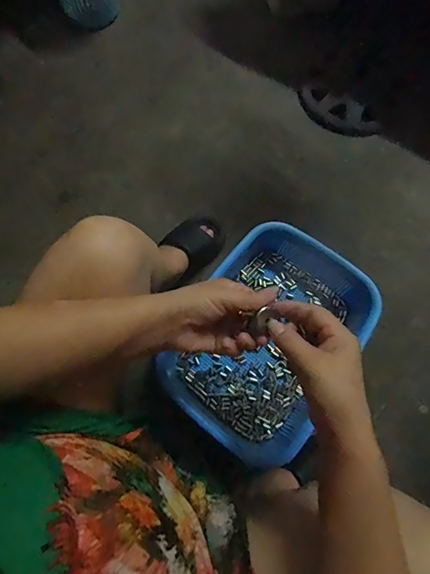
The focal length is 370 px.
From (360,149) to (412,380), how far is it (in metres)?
0.577

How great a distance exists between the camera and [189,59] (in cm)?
112.1

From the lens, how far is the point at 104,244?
1.321 feet

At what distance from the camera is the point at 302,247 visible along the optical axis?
0.599 meters

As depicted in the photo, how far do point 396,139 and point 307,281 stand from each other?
66.6cm

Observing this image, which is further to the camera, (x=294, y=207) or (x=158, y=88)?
(x=158, y=88)

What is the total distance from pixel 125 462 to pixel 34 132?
894 millimetres

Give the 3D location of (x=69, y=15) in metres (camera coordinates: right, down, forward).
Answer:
(-0.424, -0.792, 0.951)

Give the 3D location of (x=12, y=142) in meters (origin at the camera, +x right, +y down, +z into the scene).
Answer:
(-0.550, -0.393, 0.917)

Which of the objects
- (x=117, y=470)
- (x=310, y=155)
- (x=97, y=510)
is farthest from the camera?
(x=310, y=155)

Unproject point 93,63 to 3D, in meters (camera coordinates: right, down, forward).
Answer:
(-0.363, -0.668, 0.995)

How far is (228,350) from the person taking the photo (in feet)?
1.259

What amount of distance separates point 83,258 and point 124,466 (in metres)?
0.225

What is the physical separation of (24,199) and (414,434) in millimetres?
1103

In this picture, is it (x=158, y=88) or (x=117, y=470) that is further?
(x=158, y=88)

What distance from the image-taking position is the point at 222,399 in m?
0.542

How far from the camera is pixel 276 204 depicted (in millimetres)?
987

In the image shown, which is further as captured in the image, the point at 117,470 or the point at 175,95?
the point at 175,95

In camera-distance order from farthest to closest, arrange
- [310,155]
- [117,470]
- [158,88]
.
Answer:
[158,88]
[310,155]
[117,470]

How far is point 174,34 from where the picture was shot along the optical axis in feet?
3.638

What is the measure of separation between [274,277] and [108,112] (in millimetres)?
774

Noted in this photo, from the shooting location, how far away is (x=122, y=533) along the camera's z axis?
1.111ft

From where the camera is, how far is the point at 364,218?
3.146 feet
